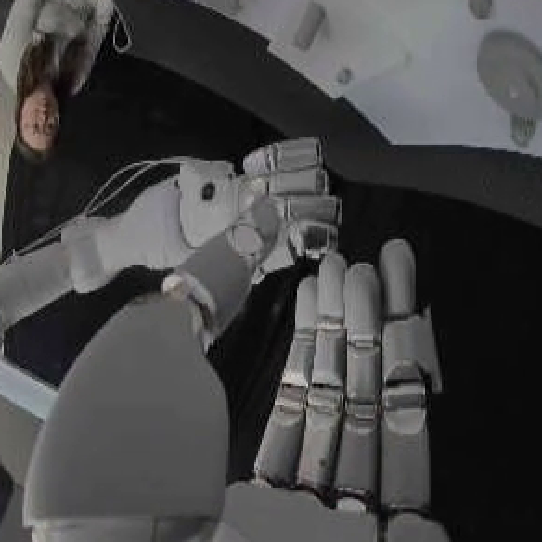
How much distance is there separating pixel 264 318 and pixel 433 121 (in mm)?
1110

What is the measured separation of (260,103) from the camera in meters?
0.521

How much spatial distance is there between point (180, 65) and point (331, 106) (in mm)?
341

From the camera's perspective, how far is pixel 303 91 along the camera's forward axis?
39.1cm

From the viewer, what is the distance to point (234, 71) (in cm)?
42.3

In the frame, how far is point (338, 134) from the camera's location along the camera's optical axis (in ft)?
1.548

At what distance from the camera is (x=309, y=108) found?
440 mm

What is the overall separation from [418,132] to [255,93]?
1.074 feet

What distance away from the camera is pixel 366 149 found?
1.488 ft

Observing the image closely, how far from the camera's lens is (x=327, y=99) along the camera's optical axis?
1.223 feet

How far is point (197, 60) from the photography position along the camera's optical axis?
0.434 m

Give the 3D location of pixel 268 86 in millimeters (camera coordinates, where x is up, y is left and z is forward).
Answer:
(276, -1, 430)

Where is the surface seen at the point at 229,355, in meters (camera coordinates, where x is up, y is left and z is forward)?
(-0.355, 0.221, 1.272)

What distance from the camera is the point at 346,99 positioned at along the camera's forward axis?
333 millimetres

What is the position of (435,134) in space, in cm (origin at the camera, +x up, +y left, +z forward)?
(14.3, -20.2, 26.5)
